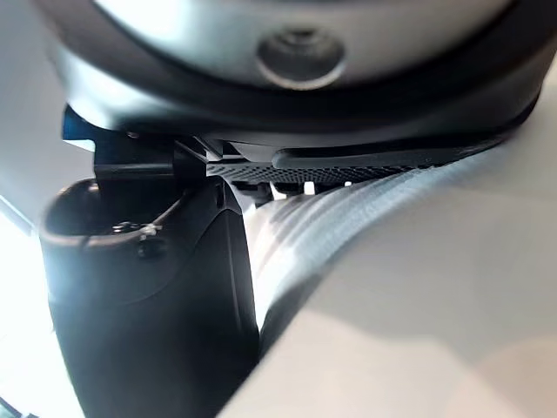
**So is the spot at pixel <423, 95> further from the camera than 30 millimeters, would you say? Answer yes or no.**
yes

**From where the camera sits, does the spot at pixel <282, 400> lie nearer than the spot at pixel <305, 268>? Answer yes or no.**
yes

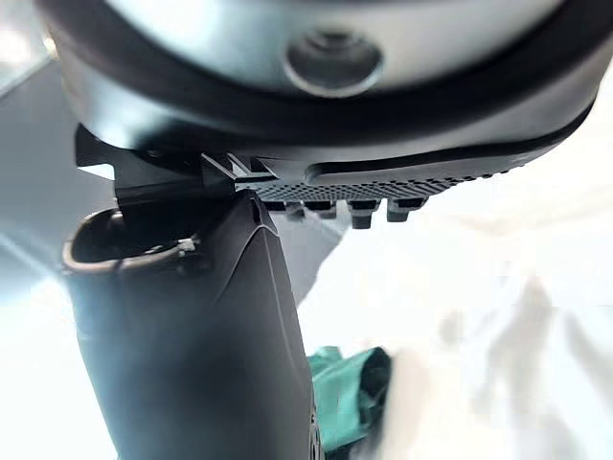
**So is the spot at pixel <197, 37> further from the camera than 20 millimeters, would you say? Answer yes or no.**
yes

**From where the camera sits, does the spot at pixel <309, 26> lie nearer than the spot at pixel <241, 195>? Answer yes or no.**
yes

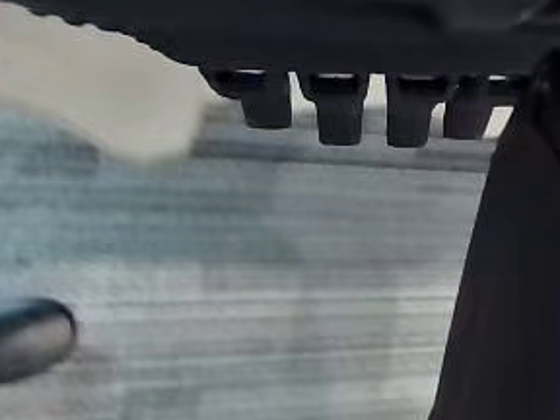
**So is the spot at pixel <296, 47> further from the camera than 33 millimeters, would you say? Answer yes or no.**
yes

